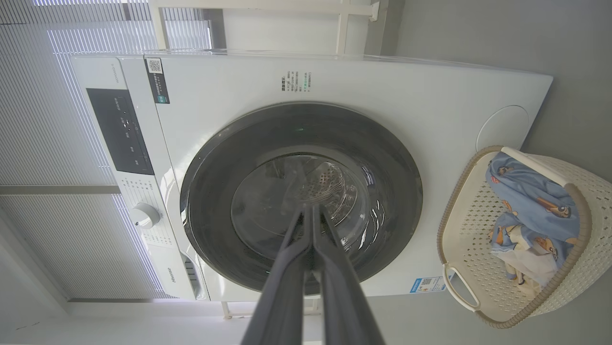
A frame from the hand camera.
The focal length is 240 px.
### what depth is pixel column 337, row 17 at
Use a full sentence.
The range from the camera to pixel column 337, row 17 is 112.6 centimeters.

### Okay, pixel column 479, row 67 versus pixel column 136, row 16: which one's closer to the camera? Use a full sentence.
Comparing how far pixel column 479, row 67 and pixel column 136, row 16 are from the camera, the nearer is pixel column 479, row 67.

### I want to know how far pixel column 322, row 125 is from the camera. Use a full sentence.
Looking through the camera, pixel column 322, row 125 is about 38.7 centimeters away.

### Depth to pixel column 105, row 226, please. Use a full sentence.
The camera depth at pixel column 105, row 226 is 177.2 centimeters.

